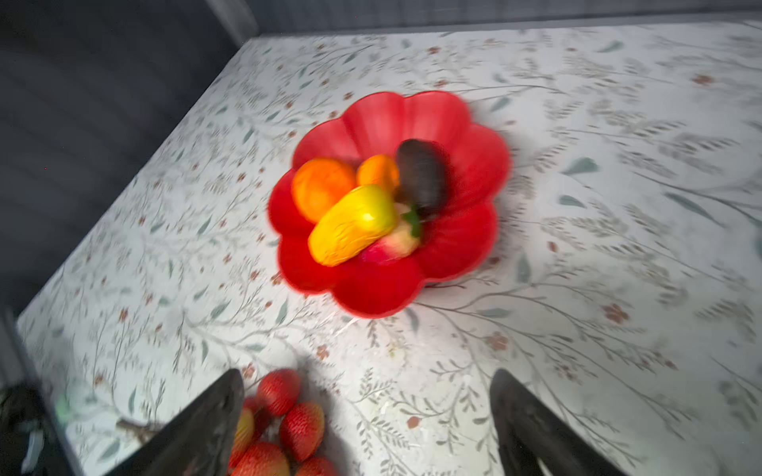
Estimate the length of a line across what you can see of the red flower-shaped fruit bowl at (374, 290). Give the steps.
Physical size ≈ 24.4 cm
Edges: (278, 262), (501, 137)
Size in the image = √((501 - 278)² + (262 - 137)²) = 256 px
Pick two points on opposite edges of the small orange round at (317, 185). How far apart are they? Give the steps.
Physical size ≈ 6.5 cm
Edges: (296, 206), (343, 162)
Size in the image = √((343 - 296)² + (206 - 162)²) = 64 px
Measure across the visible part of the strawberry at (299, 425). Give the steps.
Physical size ≈ 3.4 cm
Edges: (287, 413), (319, 444)
Size in the image = √((319 - 287)² + (444 - 413)²) = 45 px
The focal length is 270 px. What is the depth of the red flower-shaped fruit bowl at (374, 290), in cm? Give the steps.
Depth = focal length · physical size / size in the image = 270 · 24.4 / 256 = 25.7 cm
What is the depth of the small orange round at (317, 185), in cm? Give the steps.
Depth = focal length · physical size / size in the image = 270 · 6.5 / 64 = 27.4 cm
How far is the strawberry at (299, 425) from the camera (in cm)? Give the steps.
Depth = focal length · physical size / size in the image = 270 · 3.4 / 45 = 20.4 cm
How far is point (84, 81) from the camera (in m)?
0.491
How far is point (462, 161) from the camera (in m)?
0.286
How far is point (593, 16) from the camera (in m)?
0.362
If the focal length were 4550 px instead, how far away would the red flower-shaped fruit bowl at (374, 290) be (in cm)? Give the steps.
Depth = focal length · physical size / size in the image = 4550 · 24.4 / 256 = 433.7 cm
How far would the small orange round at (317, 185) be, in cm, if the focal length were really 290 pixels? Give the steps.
Depth = focal length · physical size / size in the image = 290 · 6.5 / 64 = 29.5 cm
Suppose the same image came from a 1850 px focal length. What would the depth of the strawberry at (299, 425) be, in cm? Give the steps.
Depth = focal length · physical size / size in the image = 1850 · 3.4 / 45 = 139.8 cm
